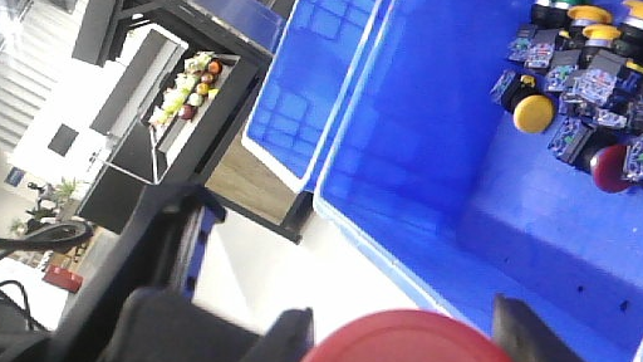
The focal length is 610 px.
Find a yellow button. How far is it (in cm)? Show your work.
Location: (534, 115)
Edges: (534, 94), (534, 132)
Size in the image = 132 - 94 = 38 px
Actual size: about 3.5 cm
Depth = focal length * actual size / size in the image = 610 * 3.5 / 38 = 56.2 cm
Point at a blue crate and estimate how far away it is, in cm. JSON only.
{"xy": [459, 202], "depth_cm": 65.3}
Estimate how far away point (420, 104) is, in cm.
61.4
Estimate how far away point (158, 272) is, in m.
0.19
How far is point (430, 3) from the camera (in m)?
0.60
